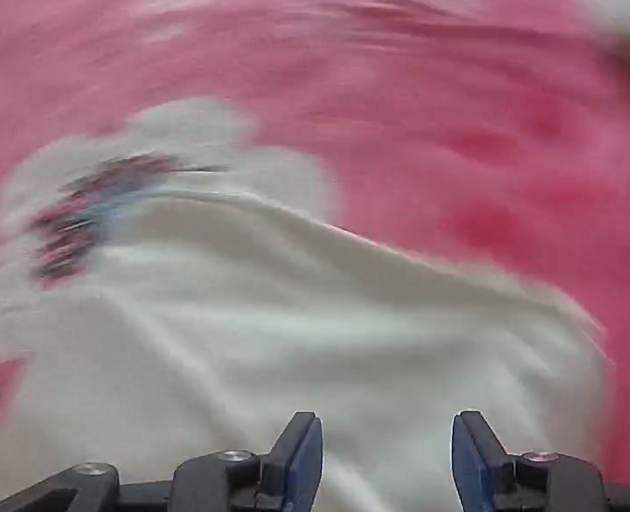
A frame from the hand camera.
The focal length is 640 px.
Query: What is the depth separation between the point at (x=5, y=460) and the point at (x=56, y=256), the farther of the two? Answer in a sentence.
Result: The gap is 12.6 centimeters.
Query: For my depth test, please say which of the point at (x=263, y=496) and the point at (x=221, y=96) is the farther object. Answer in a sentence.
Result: The point at (x=221, y=96), it's more distant.
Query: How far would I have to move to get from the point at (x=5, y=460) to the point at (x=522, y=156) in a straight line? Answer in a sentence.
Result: The distance is about 38.0 centimeters.
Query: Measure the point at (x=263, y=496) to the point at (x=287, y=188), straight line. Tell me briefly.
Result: 33.9 centimeters
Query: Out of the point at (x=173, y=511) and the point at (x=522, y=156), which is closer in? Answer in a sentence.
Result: Pretty sure it's the point at (x=173, y=511).
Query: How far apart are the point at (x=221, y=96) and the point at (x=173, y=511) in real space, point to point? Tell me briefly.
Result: roughly 45.2 centimeters
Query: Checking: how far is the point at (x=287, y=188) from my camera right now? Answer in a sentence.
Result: It's 42.2 centimeters away.
